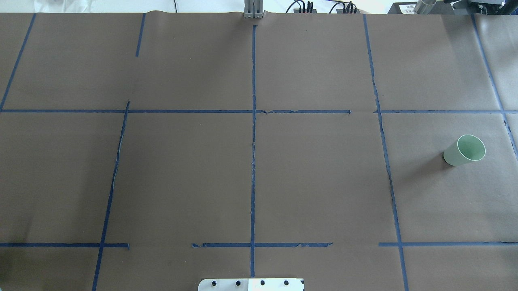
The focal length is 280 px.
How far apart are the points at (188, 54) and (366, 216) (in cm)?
77.4
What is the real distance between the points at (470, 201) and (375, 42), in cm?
59.2
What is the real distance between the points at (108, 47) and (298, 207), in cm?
84.8
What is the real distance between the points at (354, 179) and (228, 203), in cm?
37.2
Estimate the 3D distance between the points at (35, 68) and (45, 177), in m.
0.395
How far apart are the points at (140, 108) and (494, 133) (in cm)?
112.2
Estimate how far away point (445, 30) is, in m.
1.024
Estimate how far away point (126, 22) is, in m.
1.022
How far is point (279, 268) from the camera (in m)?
0.738
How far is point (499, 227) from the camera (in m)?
0.785
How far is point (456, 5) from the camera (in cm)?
118.4
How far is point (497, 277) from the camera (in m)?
0.735
